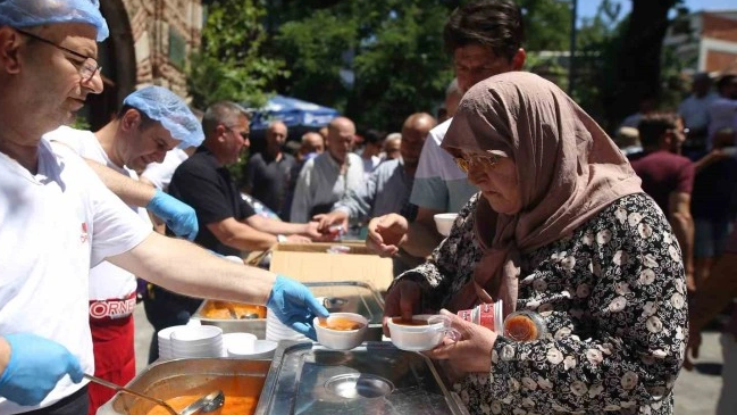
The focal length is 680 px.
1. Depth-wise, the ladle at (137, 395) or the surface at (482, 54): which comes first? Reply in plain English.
The ladle at (137, 395) is closer.
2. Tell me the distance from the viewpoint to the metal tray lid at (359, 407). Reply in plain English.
The camera is 101.3 cm from the metal tray lid at (359, 407).
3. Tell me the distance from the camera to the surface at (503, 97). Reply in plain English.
About 107.8 cm.
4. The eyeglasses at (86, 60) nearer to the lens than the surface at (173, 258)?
Yes
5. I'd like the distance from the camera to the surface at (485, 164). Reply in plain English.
That's 112.8 cm.
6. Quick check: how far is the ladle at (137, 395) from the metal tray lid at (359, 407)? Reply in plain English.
Just about 35.6 cm.
